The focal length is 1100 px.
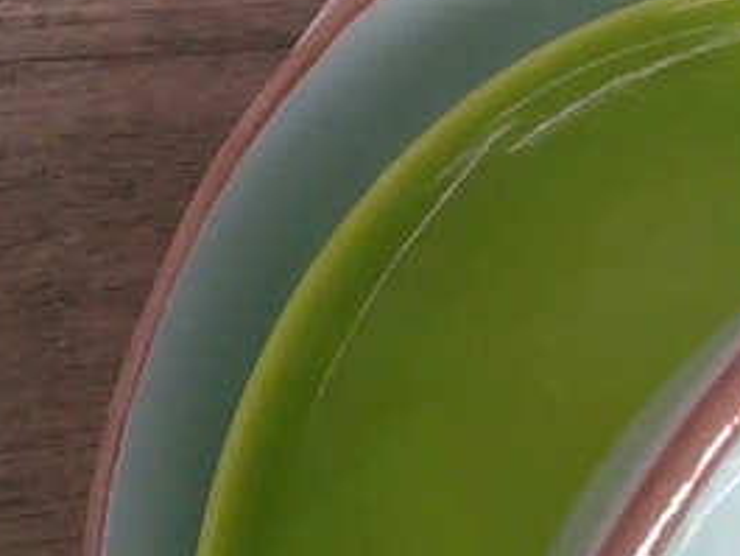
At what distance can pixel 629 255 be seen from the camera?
0.12 meters

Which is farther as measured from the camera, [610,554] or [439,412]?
[439,412]

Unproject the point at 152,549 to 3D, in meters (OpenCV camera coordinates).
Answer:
(-0.022, 0.027, 0.115)

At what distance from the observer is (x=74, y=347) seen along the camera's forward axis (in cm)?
16.1

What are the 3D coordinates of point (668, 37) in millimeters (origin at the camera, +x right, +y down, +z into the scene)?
(33, -27, 118)

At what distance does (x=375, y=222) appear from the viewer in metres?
0.11

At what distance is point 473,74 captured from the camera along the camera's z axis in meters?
0.12

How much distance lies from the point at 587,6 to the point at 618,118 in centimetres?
1.6

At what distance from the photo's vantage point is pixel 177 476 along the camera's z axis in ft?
0.38

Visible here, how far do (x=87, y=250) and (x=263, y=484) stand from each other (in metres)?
0.06

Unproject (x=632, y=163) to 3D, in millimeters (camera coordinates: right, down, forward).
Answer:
(29, -13, 119)

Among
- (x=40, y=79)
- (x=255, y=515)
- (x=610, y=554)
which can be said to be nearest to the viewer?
(x=610, y=554)

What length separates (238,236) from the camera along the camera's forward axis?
0.12 m

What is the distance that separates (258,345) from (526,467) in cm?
3.2

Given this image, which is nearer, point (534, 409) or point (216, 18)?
point (534, 409)

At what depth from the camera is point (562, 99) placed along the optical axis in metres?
0.12

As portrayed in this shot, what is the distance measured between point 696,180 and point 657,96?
0.01 m

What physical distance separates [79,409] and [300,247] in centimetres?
5.6

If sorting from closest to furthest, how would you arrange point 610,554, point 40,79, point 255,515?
point 610,554 < point 255,515 < point 40,79

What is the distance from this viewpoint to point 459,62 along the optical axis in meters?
0.12

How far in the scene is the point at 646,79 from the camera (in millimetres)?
118
